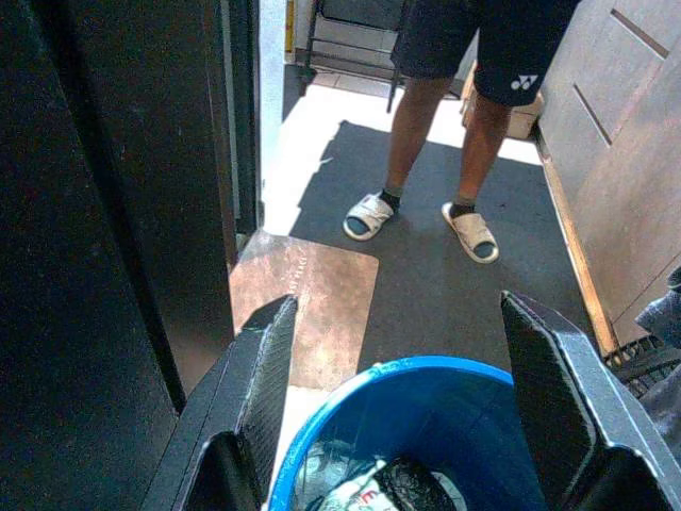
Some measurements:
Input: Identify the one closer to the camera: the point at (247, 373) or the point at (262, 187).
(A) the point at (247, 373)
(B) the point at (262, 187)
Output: A
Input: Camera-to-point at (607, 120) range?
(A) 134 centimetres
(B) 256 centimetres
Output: A
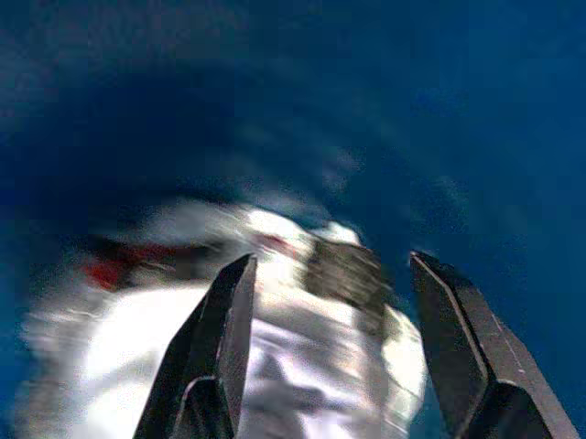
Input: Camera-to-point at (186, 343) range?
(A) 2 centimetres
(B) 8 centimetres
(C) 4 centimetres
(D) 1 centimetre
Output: B
